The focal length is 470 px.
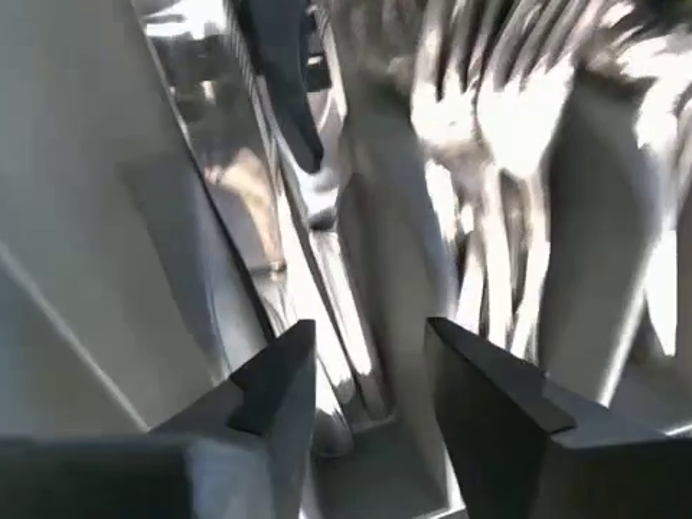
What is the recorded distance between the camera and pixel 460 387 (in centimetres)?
8.4

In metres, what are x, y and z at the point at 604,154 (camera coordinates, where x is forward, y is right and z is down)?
(0.136, 0.074, -0.030)

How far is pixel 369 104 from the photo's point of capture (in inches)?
4.59

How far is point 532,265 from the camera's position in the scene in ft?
0.535

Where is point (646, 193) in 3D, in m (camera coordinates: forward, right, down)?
(0.141, 0.089, -0.020)

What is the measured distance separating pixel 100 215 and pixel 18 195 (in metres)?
0.018

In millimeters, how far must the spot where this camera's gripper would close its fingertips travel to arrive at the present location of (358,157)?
47

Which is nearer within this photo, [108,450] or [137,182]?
[108,450]

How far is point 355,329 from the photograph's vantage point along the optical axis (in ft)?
0.501

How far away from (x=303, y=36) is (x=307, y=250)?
0.055m

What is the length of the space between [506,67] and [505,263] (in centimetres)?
6.5

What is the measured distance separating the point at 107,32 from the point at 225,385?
3.04 inches

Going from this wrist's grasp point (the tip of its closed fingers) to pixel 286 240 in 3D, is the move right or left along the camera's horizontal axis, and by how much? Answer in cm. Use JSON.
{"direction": "left", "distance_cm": 2.4}

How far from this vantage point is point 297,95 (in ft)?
0.354

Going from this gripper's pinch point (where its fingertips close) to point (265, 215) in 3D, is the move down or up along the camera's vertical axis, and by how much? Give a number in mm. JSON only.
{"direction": "up", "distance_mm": 31}

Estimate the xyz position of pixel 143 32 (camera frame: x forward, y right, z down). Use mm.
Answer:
(95, -42, -47)

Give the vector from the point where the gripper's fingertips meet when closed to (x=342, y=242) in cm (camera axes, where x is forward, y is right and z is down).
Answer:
(2.4, -0.8, -2.4)

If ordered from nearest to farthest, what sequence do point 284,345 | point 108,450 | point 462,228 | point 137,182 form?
point 108,450, point 284,345, point 137,182, point 462,228

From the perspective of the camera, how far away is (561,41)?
4.77 inches

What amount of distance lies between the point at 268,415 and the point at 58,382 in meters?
0.099

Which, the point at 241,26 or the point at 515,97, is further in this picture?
the point at 515,97

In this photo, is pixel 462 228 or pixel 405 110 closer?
pixel 405 110

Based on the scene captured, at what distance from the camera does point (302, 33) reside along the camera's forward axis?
0.332 feet

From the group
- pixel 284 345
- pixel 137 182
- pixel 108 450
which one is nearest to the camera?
pixel 108 450

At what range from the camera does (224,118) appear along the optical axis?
10.8 cm

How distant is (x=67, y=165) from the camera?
0.108 metres

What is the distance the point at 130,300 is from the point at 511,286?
0.409 feet
